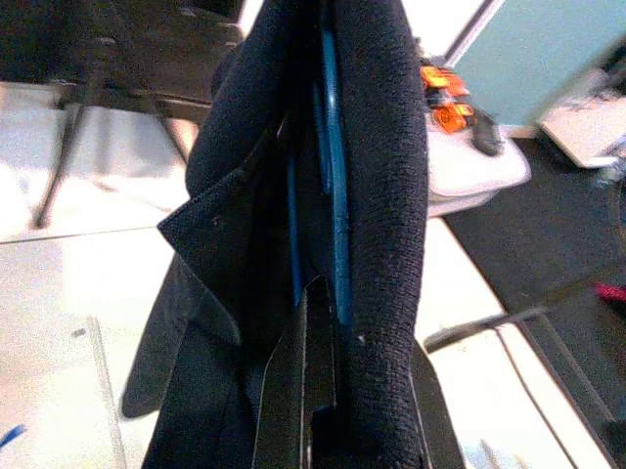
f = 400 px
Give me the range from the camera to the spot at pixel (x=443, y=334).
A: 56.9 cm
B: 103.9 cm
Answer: B
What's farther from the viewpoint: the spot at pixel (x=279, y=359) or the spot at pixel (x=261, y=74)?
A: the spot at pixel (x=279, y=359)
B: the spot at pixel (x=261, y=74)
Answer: B
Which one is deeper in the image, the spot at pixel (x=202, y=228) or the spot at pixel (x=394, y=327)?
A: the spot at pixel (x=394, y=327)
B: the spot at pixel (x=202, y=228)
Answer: B
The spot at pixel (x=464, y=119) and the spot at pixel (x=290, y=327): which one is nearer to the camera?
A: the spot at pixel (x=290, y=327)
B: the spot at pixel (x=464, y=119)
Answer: A
